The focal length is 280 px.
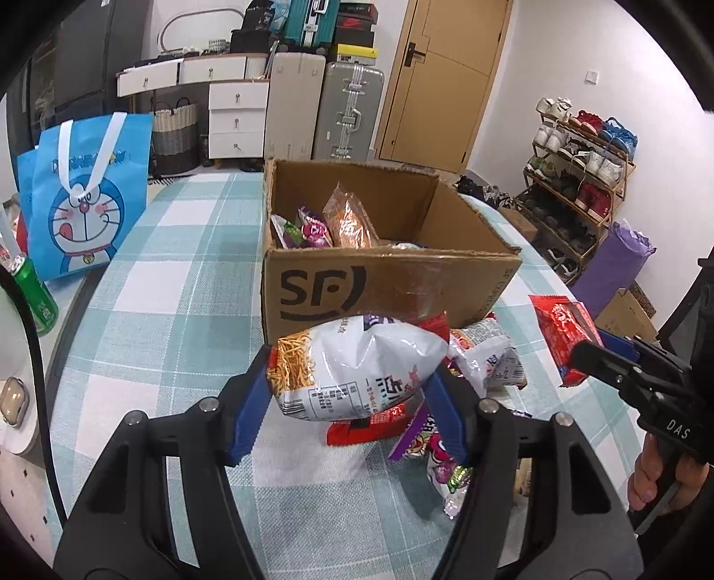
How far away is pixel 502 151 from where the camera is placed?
210.5 cm

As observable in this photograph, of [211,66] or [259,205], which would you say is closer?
[259,205]

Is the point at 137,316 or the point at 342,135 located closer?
the point at 137,316

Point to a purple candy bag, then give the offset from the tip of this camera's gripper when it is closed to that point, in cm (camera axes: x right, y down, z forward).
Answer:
[429, 451], offset (5.3, 7.9, 2.0)

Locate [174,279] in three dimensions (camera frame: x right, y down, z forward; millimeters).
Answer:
(-200, -1, 268)

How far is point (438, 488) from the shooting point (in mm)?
139

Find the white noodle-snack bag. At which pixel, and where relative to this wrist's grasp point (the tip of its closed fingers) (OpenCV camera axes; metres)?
[357,366], offset (0.003, -0.001, -0.025)

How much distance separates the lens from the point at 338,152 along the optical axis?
1649 millimetres

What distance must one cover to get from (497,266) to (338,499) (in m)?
0.219

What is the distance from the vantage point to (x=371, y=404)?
103 mm

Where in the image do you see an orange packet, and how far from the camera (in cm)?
(350, 221), 26.6 cm

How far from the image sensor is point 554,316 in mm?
150

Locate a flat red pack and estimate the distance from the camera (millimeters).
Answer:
[366, 428], 179 millimeters

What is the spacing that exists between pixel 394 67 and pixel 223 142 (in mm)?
1504

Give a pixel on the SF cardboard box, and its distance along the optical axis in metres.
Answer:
[388, 286], 0.192 metres

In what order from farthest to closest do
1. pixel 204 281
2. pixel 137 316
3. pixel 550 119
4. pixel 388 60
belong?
1. pixel 388 60
2. pixel 550 119
3. pixel 204 281
4. pixel 137 316

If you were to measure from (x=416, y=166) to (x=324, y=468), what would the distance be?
2614mm

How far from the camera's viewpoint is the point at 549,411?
0.700 ft

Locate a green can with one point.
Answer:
(36, 295)

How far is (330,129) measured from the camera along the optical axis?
1541 mm

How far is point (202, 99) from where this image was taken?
1.490m

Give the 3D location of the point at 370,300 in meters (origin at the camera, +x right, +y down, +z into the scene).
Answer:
(0.015, 0.014, 0.198)

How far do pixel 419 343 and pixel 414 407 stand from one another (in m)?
0.115
